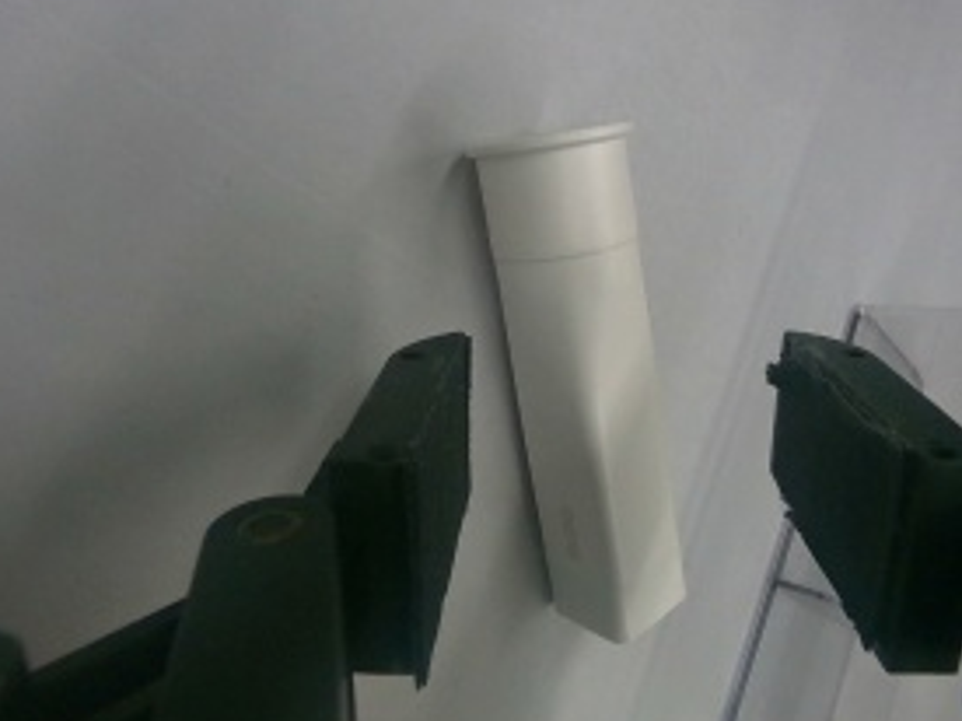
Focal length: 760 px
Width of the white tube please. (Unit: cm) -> 2.4
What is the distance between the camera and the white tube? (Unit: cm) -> 12.1
